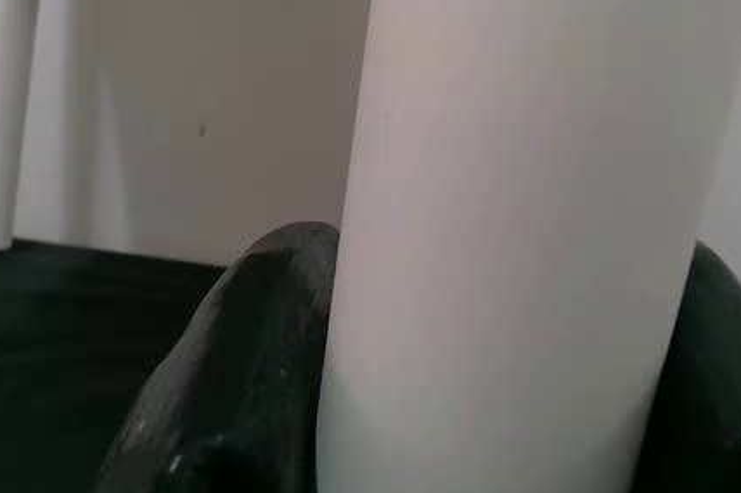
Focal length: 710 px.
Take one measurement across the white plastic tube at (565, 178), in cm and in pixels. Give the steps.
Physical size ≈ 3.1 cm
Edges: (354, 149), (704, 197)
Size in pixels = √((704 − 354)² + (197 − 149)²) = 353 px
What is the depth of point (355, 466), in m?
0.064
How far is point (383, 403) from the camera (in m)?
0.062
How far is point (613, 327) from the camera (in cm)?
6.0
